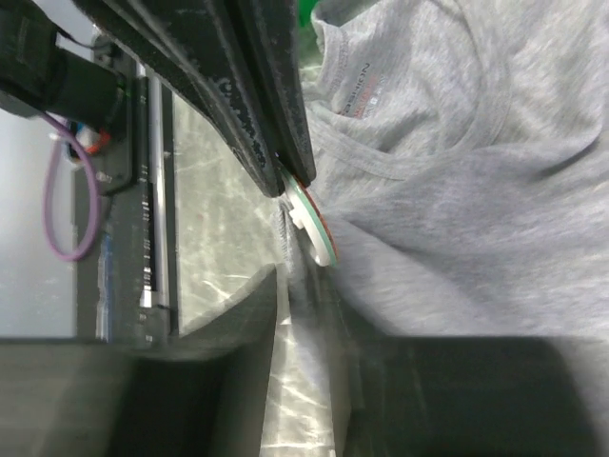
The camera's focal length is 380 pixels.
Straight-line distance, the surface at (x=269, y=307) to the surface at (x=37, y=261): 48 centimetres.
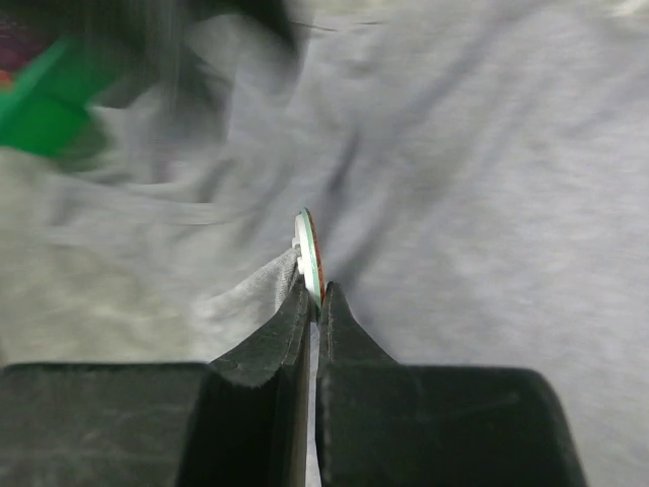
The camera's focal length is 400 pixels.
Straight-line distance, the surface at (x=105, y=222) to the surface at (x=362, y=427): 31 centimetres.
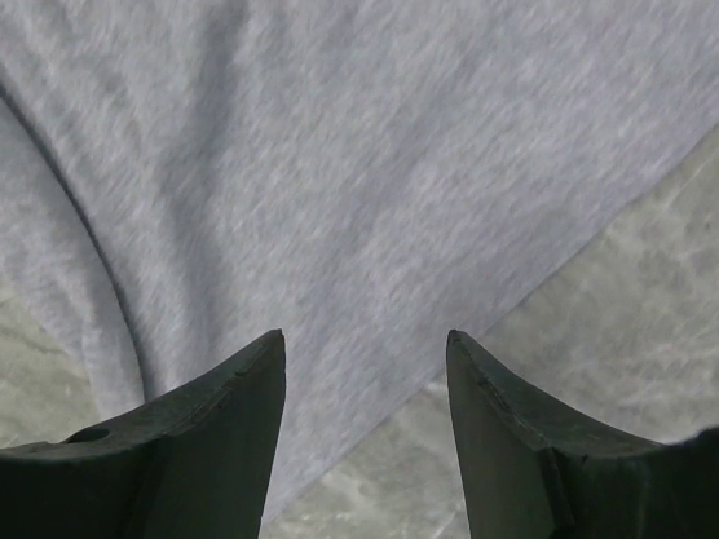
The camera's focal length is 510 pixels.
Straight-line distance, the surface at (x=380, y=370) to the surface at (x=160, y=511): 16 centimetres.
